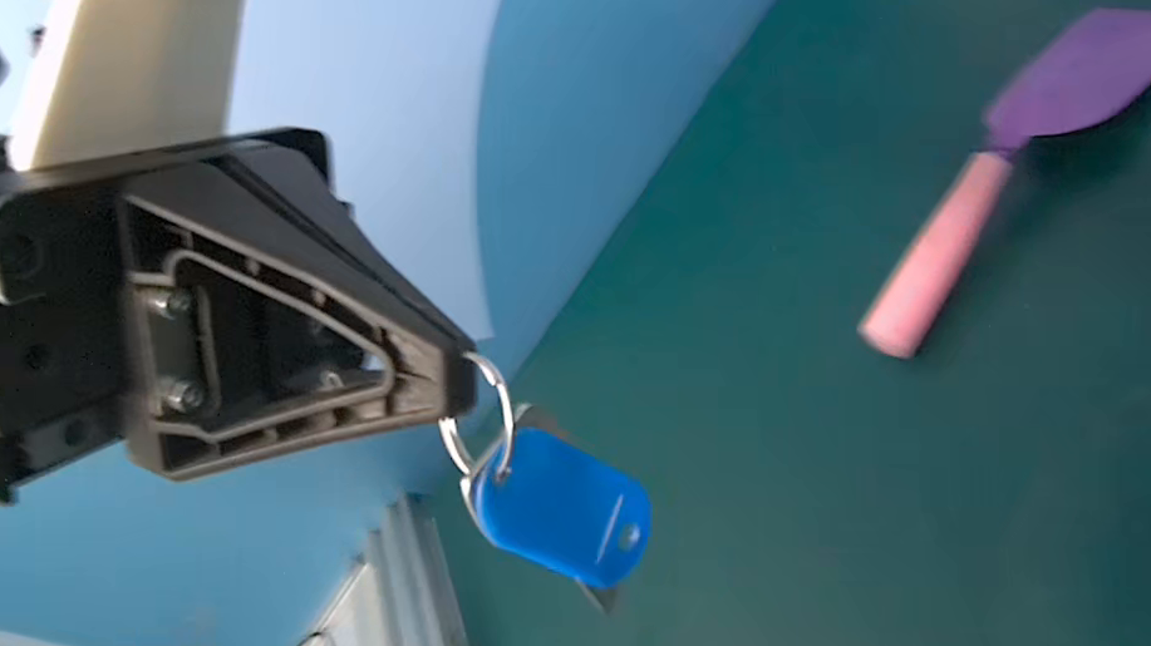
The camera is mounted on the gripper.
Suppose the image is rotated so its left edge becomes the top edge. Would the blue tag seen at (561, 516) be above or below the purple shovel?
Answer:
above
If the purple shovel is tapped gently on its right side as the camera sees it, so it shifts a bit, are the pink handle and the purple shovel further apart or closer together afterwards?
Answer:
closer together
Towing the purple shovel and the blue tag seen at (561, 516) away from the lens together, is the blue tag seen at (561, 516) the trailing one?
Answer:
yes
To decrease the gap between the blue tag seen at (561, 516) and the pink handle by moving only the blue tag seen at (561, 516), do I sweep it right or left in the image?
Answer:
right
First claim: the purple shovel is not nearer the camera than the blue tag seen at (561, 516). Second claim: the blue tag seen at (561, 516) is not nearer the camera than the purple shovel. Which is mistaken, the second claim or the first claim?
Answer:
the second claim
